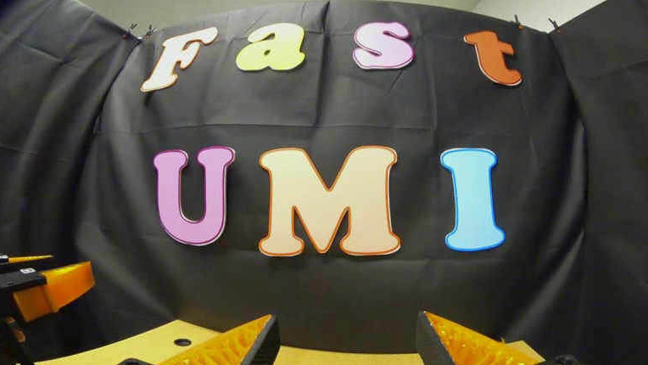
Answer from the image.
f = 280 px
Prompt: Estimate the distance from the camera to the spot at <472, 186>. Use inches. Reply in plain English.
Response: 25 inches.

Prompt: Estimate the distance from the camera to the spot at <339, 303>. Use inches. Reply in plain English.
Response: 25 inches.

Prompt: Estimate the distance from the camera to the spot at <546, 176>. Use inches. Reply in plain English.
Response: 23 inches.

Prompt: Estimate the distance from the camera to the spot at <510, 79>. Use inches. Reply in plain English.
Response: 28 inches.

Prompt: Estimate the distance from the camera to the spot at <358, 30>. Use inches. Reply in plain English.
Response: 34 inches.

